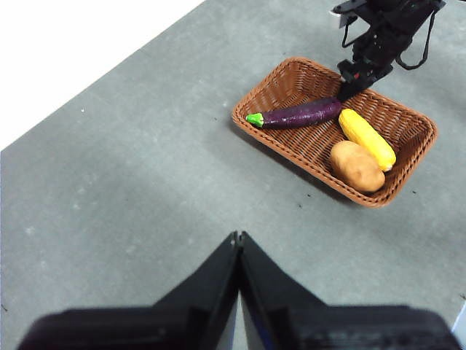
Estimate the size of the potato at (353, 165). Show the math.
Real size ~ 9.3 cm
Edge pixels: (331, 149), (382, 185)
Apparent size = sqrt((382 - 331)**2 + (185 - 149)**2) = 62 px
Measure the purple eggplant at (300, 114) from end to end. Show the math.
Real size ~ 15.9 cm
Edge pixels: (254, 125), (341, 106)
Apparent size = sqrt((341 - 254)**2 + (125 - 106)**2) = 89 px
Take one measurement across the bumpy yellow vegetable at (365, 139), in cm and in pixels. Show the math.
Real size ~ 3.4 cm
Edge pixels: (360, 145), (375, 131)
Apparent size = sqrt((375 - 360)**2 + (145 - 131)**2) = 21 px
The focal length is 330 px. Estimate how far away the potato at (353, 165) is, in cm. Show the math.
Distance from the camera = focal length * real size / apparent size = 330 * 9.3 / 62 = 49.5 cm
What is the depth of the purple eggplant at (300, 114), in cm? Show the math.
Distance from the camera = focal length * real size / apparent size = 330 * 15.9 / 89 = 59.0 cm
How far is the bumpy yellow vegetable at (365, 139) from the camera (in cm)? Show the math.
Distance from the camera = focal length * real size / apparent size = 330 * 3.4 / 21 = 53.4 cm
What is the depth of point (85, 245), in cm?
54.1
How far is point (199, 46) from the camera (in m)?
0.781
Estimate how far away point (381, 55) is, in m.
0.485
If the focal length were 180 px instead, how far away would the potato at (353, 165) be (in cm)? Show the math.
Distance from the camera = focal length * real size / apparent size = 180 * 9.3 / 62 = 27.0 cm
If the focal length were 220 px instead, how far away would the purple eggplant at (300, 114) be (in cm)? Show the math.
Distance from the camera = focal length * real size / apparent size = 220 * 15.9 / 89 = 39.3 cm
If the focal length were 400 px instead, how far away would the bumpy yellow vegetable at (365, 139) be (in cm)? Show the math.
Distance from the camera = focal length * real size / apparent size = 400 * 3.4 / 21 = 64.8 cm
